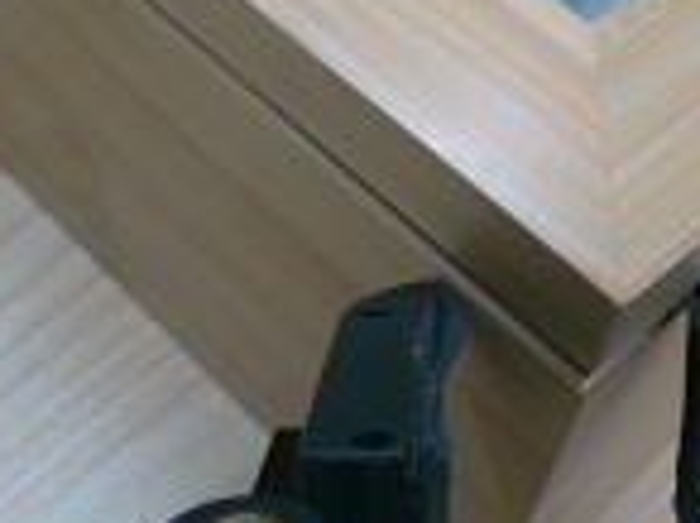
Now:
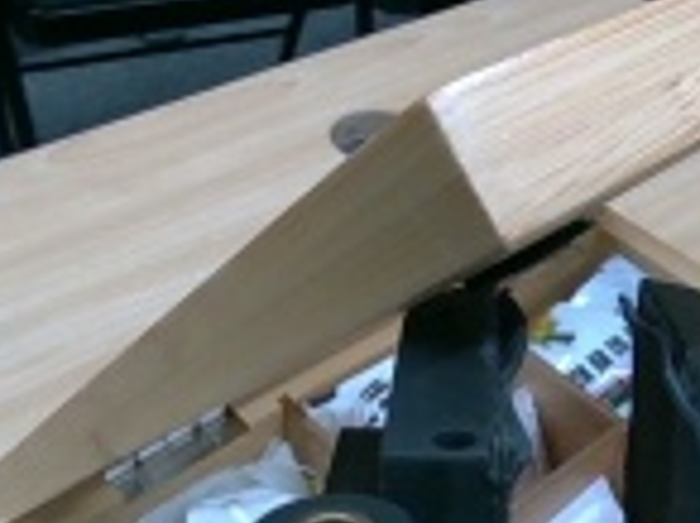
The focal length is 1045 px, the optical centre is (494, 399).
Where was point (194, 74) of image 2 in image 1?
out of view
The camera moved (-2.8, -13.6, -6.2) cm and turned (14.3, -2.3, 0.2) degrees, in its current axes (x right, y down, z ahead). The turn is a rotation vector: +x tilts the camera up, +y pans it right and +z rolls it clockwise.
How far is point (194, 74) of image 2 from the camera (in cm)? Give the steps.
In image 1: out of view, so can't triangulate
Depth by eye ≈ 172.5 cm
